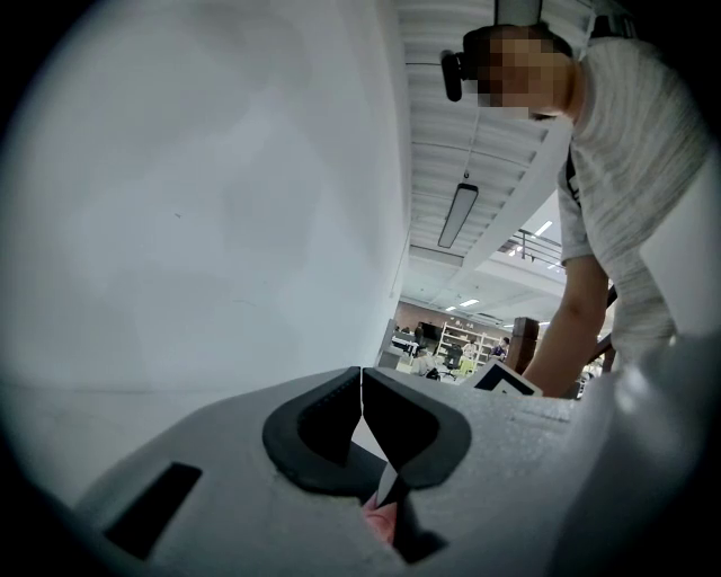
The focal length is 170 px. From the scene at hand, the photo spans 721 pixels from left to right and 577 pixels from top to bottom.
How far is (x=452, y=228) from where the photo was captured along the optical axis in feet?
5.416

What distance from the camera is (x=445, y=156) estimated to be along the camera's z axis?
3.776ft

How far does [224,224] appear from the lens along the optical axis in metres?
0.196

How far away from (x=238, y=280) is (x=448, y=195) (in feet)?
6.649

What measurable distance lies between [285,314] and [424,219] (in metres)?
2.311

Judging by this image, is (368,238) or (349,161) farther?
(368,238)

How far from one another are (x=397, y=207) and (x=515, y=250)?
11.213 ft

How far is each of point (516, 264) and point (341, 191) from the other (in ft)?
11.745

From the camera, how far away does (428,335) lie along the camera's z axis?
696.3 centimetres

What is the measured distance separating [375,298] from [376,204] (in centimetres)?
78.6

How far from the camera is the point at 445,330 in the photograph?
7.059 metres

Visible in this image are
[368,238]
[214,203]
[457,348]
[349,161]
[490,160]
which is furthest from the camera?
[457,348]

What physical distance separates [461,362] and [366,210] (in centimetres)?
828.5

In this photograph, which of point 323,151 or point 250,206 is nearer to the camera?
point 250,206

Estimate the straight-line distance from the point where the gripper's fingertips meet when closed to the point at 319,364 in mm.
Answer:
636

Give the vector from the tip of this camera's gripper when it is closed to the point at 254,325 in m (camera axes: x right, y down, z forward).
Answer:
(-0.221, 0.021, 0.193)

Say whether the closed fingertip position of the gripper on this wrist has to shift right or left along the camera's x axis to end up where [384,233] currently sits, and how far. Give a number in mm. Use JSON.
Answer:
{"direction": "right", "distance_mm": 151}

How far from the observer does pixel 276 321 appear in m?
0.367

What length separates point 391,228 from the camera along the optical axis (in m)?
1.264

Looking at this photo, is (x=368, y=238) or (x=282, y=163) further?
(x=368, y=238)

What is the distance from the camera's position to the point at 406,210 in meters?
1.702

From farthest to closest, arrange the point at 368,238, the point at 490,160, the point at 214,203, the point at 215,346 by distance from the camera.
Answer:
1. the point at 490,160
2. the point at 368,238
3. the point at 215,346
4. the point at 214,203

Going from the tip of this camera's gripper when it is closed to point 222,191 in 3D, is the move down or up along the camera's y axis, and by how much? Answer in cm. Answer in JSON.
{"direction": "up", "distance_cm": 18.5}

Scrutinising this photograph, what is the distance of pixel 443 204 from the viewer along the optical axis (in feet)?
5.769

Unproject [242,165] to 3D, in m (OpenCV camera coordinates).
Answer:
(-0.170, -0.178, 0.184)

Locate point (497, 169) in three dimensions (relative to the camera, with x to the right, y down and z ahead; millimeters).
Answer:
(1159, -1008, 1036)

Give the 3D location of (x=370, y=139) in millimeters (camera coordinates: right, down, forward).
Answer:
(34, -545, 504)
